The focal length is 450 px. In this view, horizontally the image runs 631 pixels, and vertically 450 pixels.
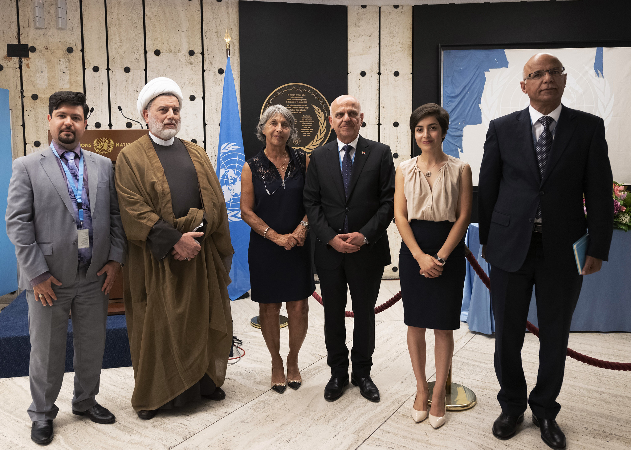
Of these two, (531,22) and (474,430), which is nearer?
(474,430)

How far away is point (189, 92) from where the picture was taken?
5.76 metres

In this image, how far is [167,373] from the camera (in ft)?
8.92

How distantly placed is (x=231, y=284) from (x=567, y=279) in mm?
3652

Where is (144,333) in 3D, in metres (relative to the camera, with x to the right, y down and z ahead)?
(-1.02, 0.65, 2.67)

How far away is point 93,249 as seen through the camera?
2.58m

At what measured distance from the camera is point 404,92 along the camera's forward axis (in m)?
6.11

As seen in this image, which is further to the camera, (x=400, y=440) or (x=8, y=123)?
(x=8, y=123)

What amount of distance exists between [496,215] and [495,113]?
4124 mm

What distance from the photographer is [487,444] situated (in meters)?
2.42

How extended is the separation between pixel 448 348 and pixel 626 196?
271 cm

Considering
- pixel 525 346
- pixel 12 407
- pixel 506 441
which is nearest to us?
pixel 506 441

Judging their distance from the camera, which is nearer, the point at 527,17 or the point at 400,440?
the point at 400,440

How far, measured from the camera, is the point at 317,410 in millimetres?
2801

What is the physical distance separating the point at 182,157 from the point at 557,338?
242cm

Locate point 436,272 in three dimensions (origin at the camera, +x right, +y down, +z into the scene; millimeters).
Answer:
(666, 263, 2473)

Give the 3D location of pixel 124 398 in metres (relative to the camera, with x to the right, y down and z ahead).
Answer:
(-1.28, 1.16, 3.00)

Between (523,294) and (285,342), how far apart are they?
211cm

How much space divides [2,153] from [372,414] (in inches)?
193

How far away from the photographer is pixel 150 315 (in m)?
2.68

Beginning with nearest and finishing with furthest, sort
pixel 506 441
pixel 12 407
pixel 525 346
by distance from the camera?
1. pixel 506 441
2. pixel 12 407
3. pixel 525 346

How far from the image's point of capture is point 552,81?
2.25m

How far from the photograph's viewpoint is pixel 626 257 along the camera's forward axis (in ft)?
12.9
